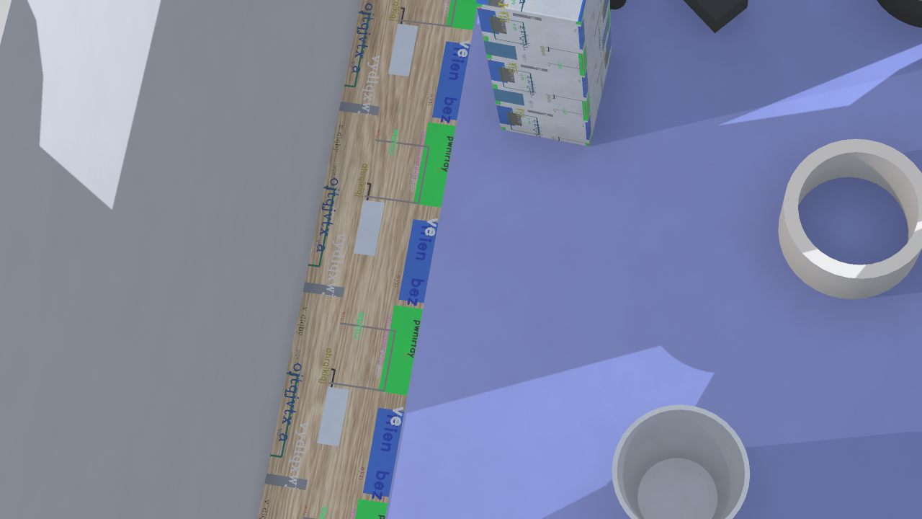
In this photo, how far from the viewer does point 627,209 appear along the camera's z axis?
1.23 m

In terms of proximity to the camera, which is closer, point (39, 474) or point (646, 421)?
point (646, 421)

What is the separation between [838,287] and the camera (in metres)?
1.18

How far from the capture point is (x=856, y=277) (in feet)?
3.79

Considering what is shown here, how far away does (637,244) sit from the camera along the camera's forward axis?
1.22 metres

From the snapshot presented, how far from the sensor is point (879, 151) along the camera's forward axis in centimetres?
117.7

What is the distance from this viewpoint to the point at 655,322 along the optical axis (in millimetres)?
1207

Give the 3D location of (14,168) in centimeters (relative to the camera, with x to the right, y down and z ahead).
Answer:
(-29.7, -6.1, 121.3)

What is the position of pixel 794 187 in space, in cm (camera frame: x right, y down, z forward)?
(21.4, -4.7, 117.5)

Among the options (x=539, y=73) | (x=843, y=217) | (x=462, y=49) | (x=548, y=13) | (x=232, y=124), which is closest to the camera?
(x=548, y=13)

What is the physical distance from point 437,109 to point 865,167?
102.4cm

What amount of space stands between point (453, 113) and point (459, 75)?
1.94 inches

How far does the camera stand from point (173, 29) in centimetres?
151.2

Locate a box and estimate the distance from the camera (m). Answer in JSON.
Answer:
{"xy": [547, 64], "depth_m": 1.124}

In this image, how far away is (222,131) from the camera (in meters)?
1.70

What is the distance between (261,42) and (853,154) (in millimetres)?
773

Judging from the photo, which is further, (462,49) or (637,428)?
(462,49)

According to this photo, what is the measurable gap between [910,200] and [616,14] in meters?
0.24
